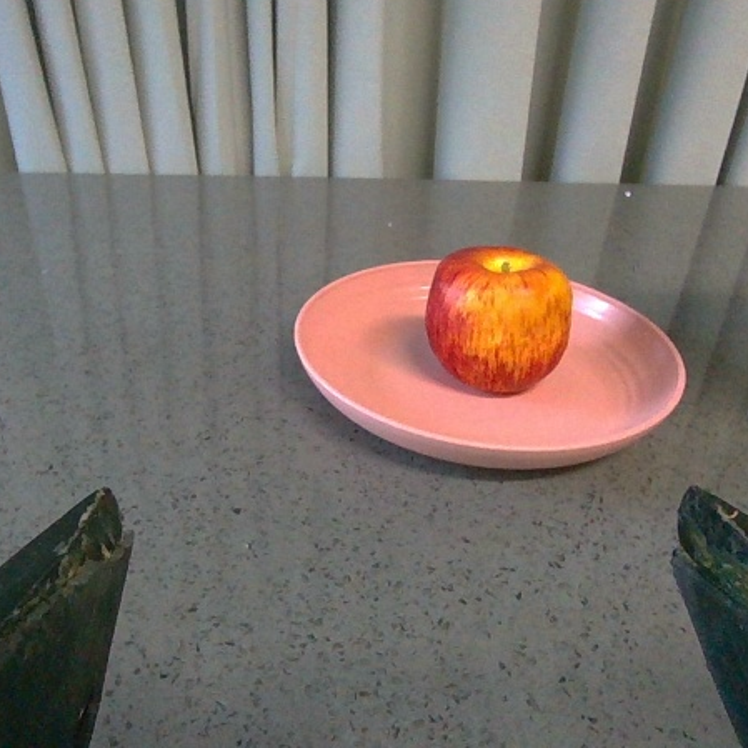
* **the apple seen at (500, 299) width, estimated (millimetres):** 68
